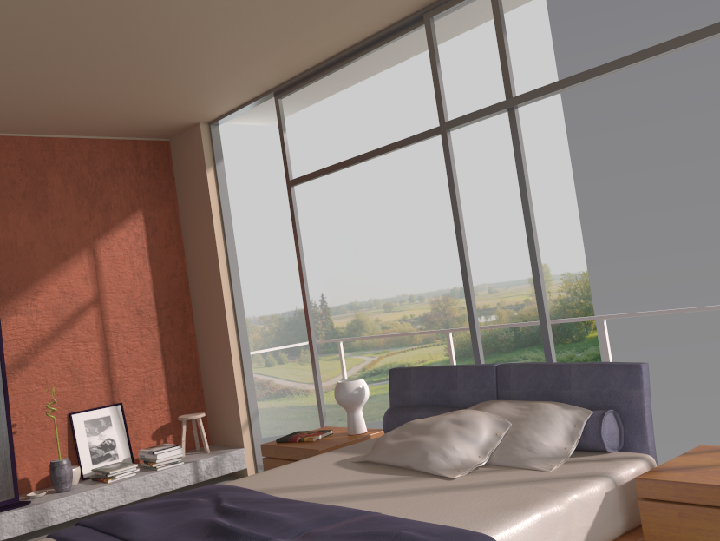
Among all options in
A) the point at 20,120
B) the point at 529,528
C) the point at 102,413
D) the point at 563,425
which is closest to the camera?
the point at 529,528

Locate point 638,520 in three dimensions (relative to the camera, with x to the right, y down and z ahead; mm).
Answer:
(1147, 1028, 3180)

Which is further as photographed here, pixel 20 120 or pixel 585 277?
pixel 585 277

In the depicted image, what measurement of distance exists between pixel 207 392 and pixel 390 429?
10.1 ft

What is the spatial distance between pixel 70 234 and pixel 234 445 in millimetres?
2313

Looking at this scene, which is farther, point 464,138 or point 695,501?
point 464,138

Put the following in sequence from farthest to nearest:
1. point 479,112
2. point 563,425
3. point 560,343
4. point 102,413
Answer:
point 560,343, point 102,413, point 479,112, point 563,425

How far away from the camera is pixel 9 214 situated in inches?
244

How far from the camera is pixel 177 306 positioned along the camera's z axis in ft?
23.2

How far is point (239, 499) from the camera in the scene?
341cm

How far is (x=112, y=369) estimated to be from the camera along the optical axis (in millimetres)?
6588

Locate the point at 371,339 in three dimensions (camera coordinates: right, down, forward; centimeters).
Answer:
(36, 213, 2365)

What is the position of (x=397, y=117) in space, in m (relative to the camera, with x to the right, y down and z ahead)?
(1.17, -4.75, 23.98)

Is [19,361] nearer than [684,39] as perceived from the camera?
No

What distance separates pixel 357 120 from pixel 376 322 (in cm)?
630

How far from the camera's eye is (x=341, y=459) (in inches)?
163

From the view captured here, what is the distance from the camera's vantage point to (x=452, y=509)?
291 centimetres

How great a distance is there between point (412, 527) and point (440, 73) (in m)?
3.04

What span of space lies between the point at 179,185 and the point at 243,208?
1670 cm

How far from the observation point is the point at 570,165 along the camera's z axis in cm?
2407

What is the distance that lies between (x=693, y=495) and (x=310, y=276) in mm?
21026

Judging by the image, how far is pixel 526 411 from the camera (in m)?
3.67

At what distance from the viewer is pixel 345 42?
5278mm
